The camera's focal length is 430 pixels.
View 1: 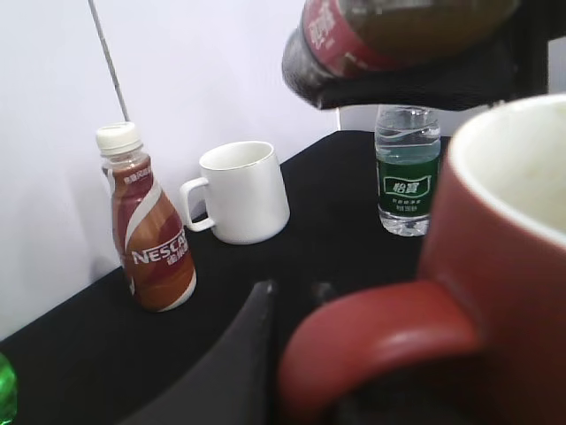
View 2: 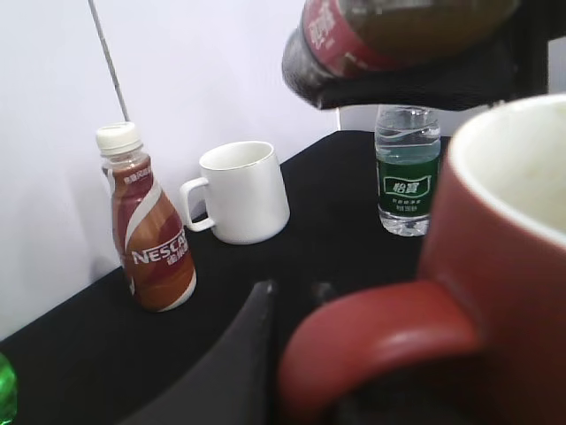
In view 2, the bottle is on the left.
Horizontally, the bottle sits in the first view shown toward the left.
